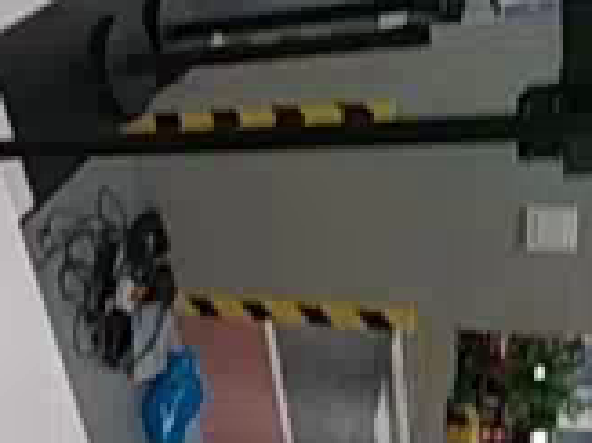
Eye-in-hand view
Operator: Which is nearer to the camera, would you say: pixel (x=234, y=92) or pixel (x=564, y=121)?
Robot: Pixel (x=564, y=121)
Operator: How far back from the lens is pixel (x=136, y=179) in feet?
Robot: About 8.0 feet
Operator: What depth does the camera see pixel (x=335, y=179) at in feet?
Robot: About 7.6 feet
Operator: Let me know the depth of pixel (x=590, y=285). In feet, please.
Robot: About 7.5 feet
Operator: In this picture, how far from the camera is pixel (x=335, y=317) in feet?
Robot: About 8.3 feet
